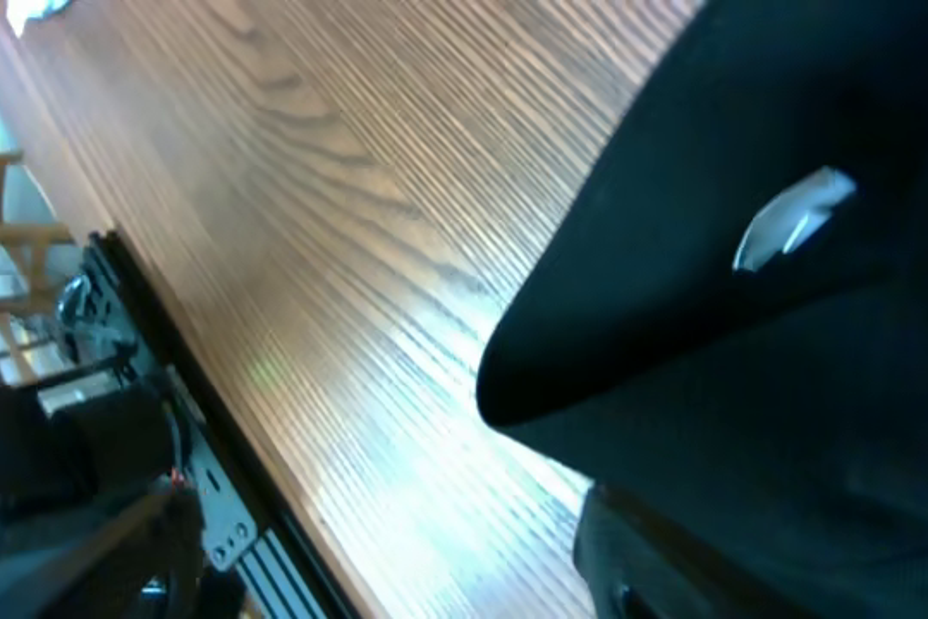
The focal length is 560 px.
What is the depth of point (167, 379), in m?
0.364
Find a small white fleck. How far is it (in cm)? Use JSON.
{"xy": [791, 219], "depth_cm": 16.4}
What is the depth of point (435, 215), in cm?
24.3
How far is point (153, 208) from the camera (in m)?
0.381
